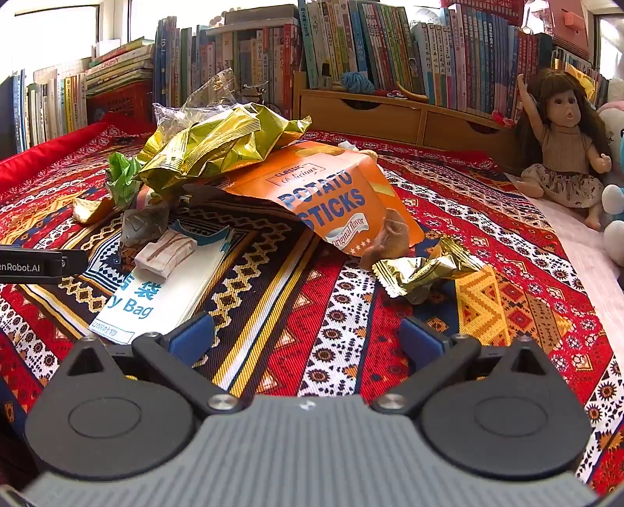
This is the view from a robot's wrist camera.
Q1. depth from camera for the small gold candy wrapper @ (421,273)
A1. That's 164 mm.

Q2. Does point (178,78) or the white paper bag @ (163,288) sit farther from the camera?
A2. Point (178,78) is further.

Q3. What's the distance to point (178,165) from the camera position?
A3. Around 180 mm.

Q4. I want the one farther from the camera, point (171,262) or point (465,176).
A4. Point (465,176) sits farther back.

